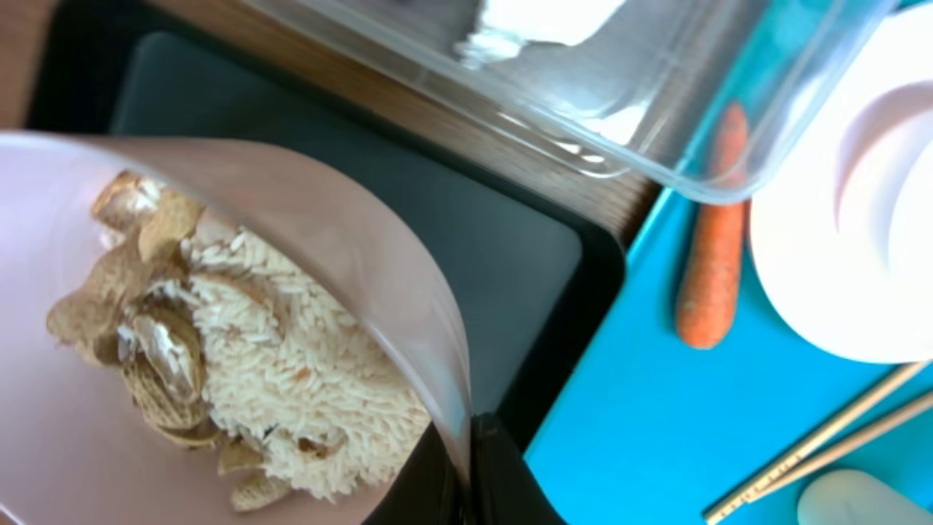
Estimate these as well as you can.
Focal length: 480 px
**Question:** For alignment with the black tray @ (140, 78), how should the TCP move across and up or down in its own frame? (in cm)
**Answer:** left: 16.1 / up: 5.3

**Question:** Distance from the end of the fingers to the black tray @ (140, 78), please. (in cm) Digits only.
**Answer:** 24.5

